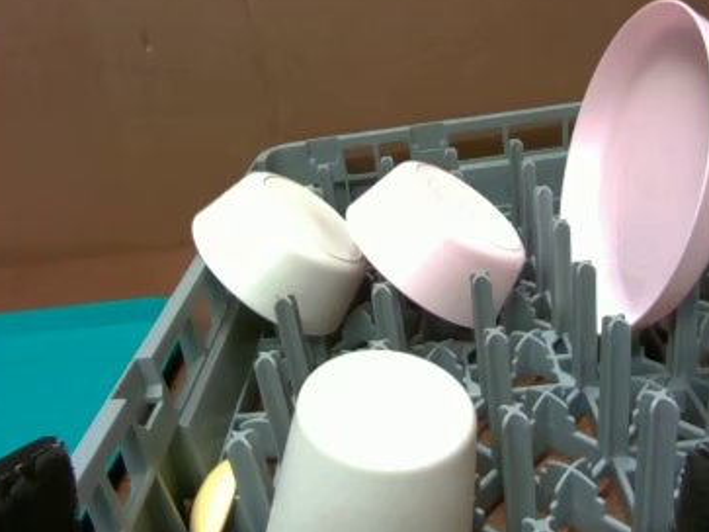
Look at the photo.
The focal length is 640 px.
Operator: From where the camera sits, does the point at <90, 102> lie nearer than the point at <667, 521>? True or false?
Robot: False
Operator: Compute the depth of the point at <190, 218> in camera coordinates.
Robot: Estimated at 65.6 centimetres.
Operator: How much distance separates the camera from the point at <479, 523>?
Robot: 28.8 centimetres or so.
Operator: Roughly how far is the point at <479, 523> from the point at <667, 521> in the actual scene?
Robot: Just about 7.9 centimetres.
Operator: Say the depth of the point at <180, 310>.
Robot: 33.3 centimetres from the camera.
Operator: Work out how far the point at <16, 90> is from the camera's viewpoint.
Robot: Estimated at 61.1 centimetres.
Operator: Depth estimate for the point at <206, 190>, please.
Robot: The depth is 63.8 centimetres.
Operator: What's the distance between the point at <90, 102> and the point at <180, 310>?
Robot: It comes to 36.6 centimetres.
